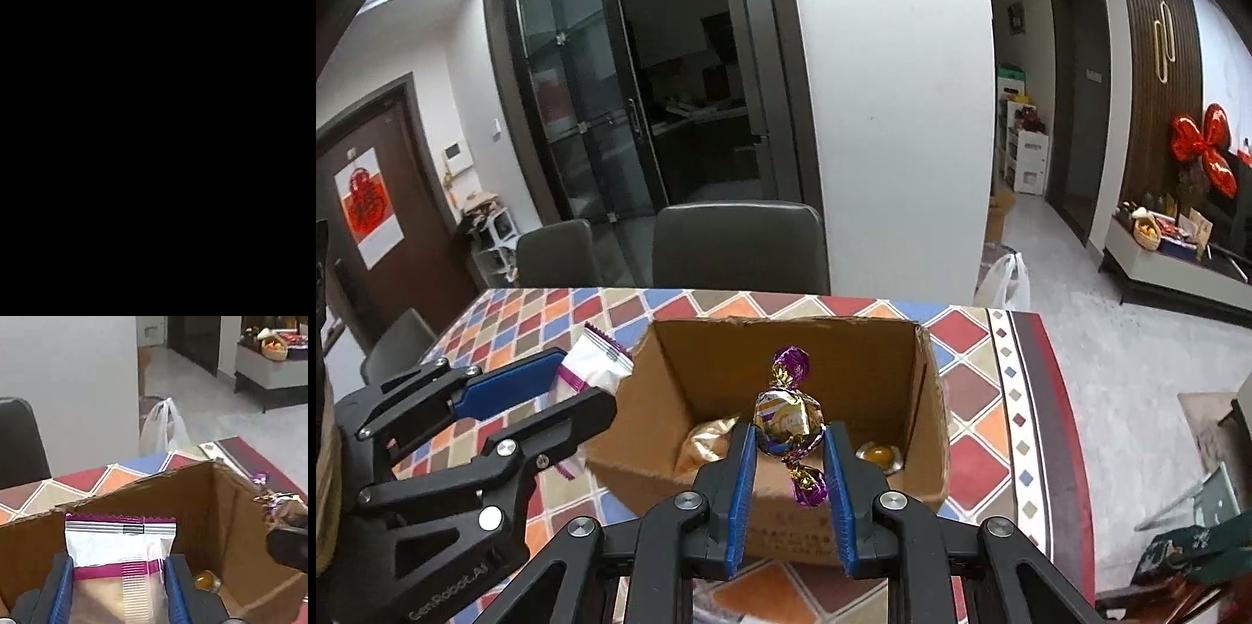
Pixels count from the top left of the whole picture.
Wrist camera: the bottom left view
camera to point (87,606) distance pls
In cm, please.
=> 12 centimeters
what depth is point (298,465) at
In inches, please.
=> 71 inches
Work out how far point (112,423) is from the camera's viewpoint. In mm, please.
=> 1436 millimeters
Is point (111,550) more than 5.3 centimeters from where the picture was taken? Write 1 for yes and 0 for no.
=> 1
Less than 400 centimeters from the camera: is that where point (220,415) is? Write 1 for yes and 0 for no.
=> 1
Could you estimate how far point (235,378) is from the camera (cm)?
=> 253 centimeters
